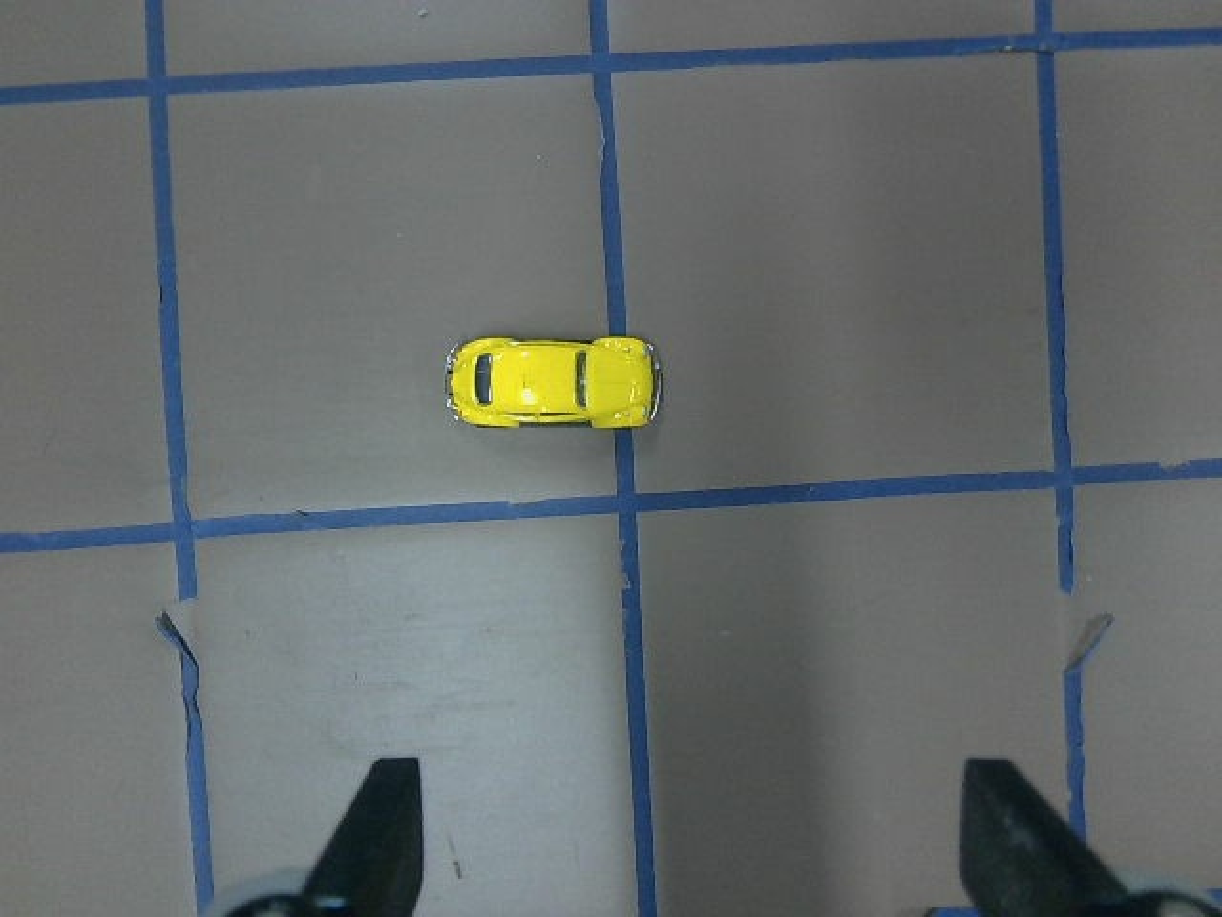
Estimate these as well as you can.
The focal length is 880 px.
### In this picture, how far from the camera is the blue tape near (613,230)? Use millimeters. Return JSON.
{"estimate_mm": 479}

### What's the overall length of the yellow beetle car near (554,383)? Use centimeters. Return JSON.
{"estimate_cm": 11.1}

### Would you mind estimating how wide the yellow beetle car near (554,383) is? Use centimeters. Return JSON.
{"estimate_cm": 4.2}

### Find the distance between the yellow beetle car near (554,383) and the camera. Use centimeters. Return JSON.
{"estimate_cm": 44.8}

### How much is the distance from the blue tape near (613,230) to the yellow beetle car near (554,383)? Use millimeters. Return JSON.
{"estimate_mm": 96}

